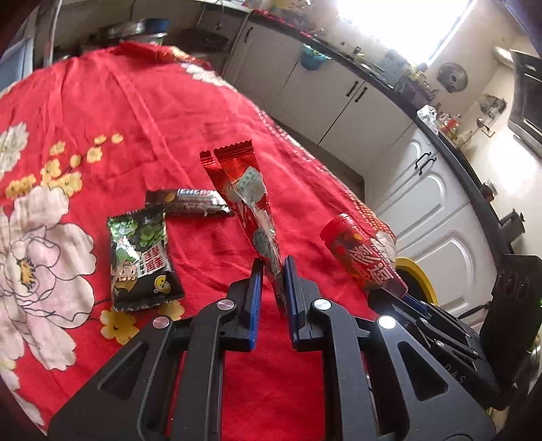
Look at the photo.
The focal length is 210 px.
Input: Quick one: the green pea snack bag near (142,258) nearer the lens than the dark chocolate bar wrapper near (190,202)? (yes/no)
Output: yes
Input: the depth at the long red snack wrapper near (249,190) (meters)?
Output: 0.107
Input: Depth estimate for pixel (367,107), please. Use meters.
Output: 1.104
